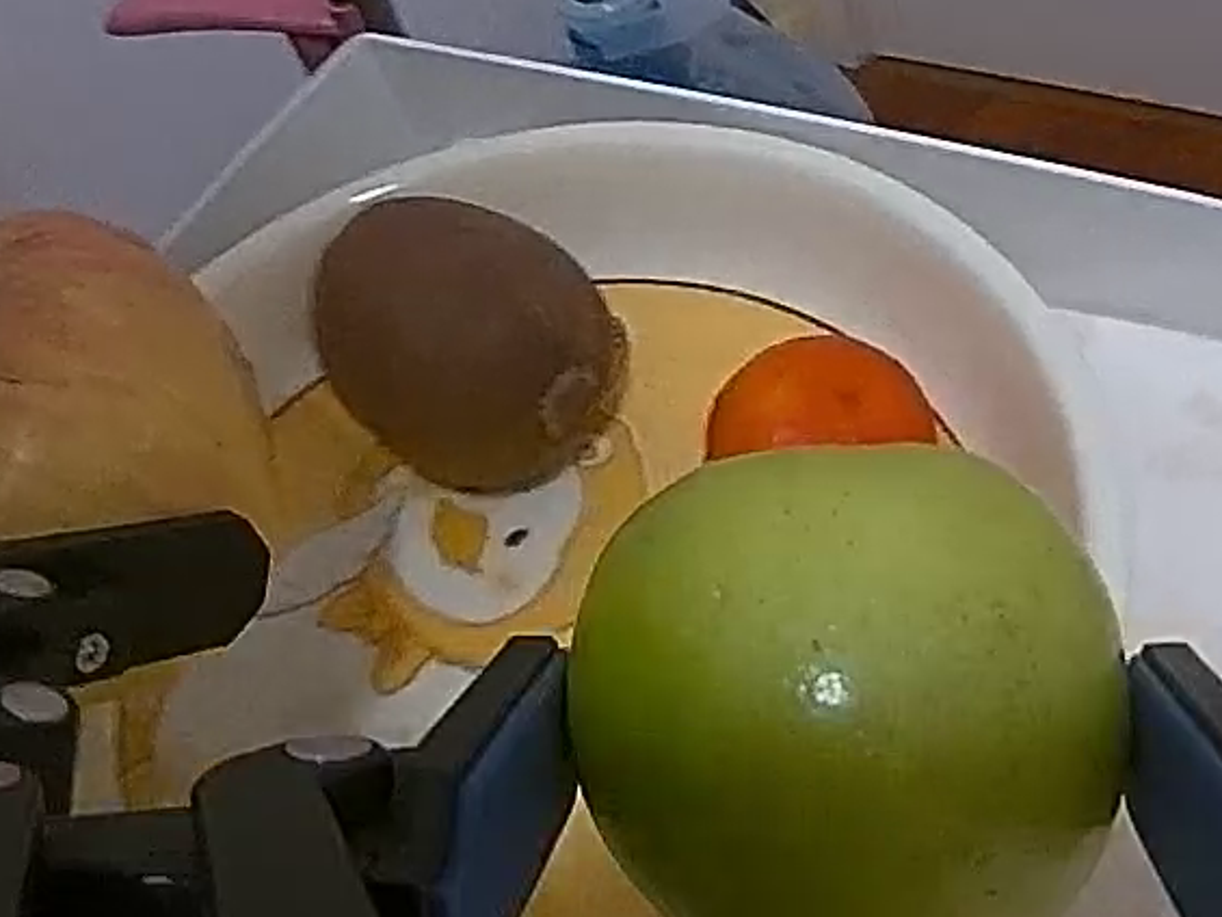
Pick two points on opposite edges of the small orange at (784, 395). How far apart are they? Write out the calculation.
Real size ≈ 3.4 cm
Edge pixels: (712, 401), (917, 385)
Size in the image = √((917 - 712)² + (401 - 385)²) = 206 px
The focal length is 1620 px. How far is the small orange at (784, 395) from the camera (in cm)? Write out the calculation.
Distance from the camera = focal length × real size / size in the image = 1620 × 3.4 / 206 = 26.7 cm
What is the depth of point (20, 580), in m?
0.165
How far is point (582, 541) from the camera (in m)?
0.289
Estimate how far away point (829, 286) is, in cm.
30.7
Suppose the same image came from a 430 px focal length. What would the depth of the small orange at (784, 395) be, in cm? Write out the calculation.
Distance from the camera = focal length × real size / size in the image = 430 × 3.4 / 206 = 7.1 cm
